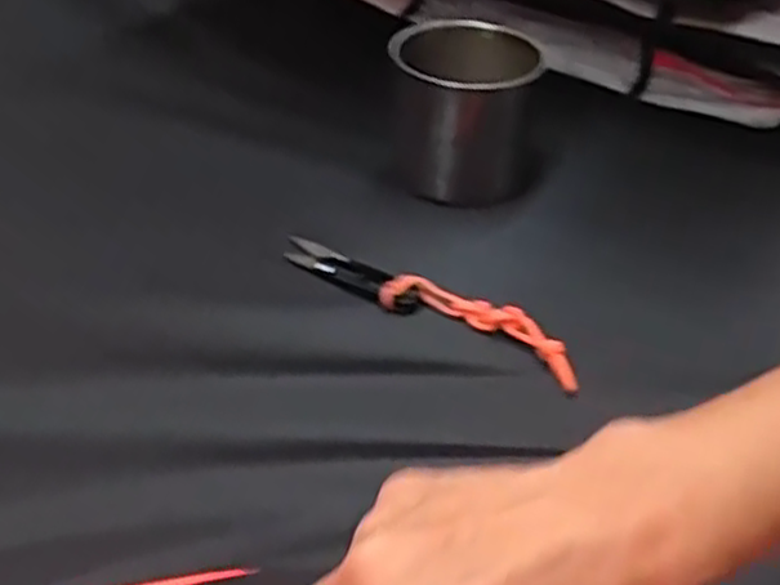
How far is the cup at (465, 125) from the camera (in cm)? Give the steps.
Edges: (465, 20), (465, 207)
Actual size ≈ 13.1 cm
Size in the image = 207 - 20 = 187 px
Focal length ≈ 880 px
Distance = focal length × actual size / size in the image = 880 × 13.1 / 187 = 61.6 cm
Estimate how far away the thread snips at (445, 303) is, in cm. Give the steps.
Edges: (290, 237), (571, 366)
Actual size ≈ 17.8 cm
Size in the image = √((571 - 290)² + (366 - 237)²) = 309 px
Distance = focal length × actual size / size in the image = 880 × 17.8 / 309 = 50.7 cm
